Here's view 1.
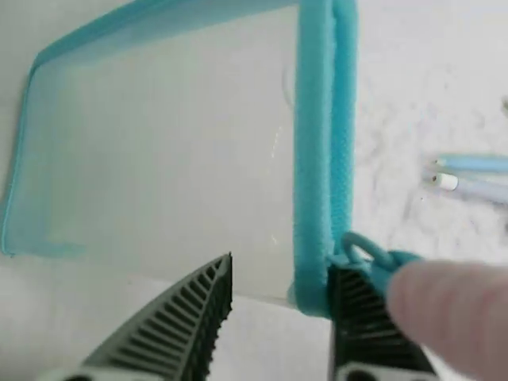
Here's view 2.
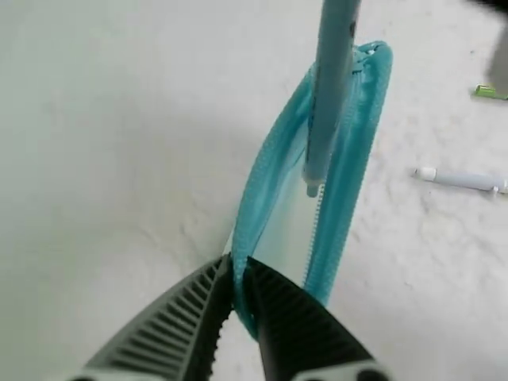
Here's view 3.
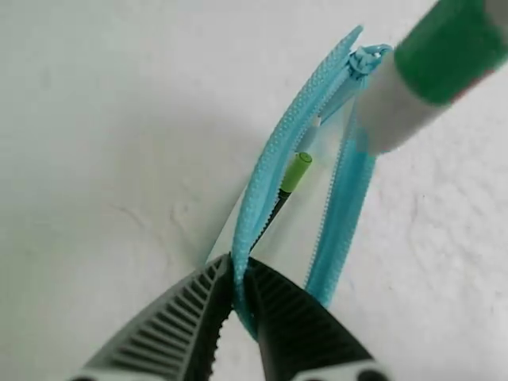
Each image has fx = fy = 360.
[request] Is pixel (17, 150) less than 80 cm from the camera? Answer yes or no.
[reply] yes
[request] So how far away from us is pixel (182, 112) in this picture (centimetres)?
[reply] 34.2 cm
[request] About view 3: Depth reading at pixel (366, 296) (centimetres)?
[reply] 29.1 cm
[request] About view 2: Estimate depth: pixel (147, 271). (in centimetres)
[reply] 32.2 cm
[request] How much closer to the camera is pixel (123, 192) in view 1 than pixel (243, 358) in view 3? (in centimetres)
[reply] 6.4 cm
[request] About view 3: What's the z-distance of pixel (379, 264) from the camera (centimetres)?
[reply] 29.6 cm
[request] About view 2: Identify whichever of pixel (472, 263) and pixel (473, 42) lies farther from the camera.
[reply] pixel (473, 42)
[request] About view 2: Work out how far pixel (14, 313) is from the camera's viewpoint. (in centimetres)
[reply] 32.8 cm
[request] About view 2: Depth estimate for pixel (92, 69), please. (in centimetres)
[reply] 38.5 cm
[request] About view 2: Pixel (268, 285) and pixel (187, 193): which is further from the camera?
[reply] pixel (187, 193)
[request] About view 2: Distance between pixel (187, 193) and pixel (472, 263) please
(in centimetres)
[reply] 24.8 cm
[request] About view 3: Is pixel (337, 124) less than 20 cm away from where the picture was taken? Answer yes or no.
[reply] no
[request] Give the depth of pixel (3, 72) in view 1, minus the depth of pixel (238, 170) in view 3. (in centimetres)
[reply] -8.8 cm
